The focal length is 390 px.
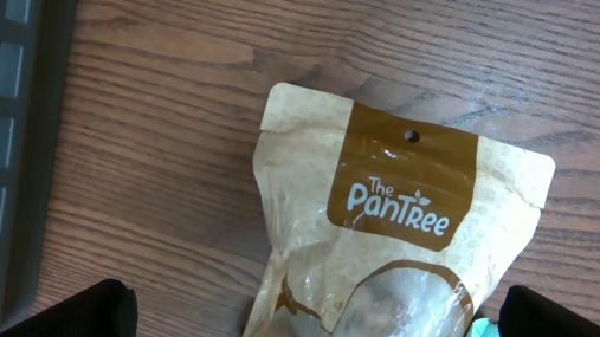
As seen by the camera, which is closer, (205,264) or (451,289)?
(451,289)

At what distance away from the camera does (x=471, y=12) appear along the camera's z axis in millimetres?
196

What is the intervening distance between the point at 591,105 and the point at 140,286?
28.1 centimetres

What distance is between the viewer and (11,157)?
20.1 centimetres

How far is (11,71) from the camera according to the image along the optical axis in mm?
187

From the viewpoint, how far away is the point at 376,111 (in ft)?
0.652

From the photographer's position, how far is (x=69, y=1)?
0.731 ft

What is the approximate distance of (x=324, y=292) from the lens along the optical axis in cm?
18.2

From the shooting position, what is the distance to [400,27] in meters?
0.203

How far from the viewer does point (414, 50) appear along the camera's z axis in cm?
20.3

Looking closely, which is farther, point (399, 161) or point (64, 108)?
point (64, 108)

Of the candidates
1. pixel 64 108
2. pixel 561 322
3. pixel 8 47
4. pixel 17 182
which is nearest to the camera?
pixel 561 322

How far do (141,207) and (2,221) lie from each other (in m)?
0.068

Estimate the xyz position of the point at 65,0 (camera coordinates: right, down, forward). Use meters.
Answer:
(-0.132, -0.095, 0.220)

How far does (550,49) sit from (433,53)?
59mm

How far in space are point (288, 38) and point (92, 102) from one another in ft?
0.417

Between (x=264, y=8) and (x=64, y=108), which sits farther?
(x=64, y=108)

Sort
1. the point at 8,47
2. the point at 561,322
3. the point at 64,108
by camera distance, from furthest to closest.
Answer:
the point at 64,108 → the point at 8,47 → the point at 561,322

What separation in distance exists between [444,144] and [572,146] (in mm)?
70

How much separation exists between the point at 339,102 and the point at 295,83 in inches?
1.27

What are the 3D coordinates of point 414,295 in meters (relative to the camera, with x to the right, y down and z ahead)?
(0.060, 0.066, 0.196)

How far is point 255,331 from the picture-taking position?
22.4 centimetres

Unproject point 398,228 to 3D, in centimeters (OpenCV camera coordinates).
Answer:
(4.7, 2.9, 18.2)
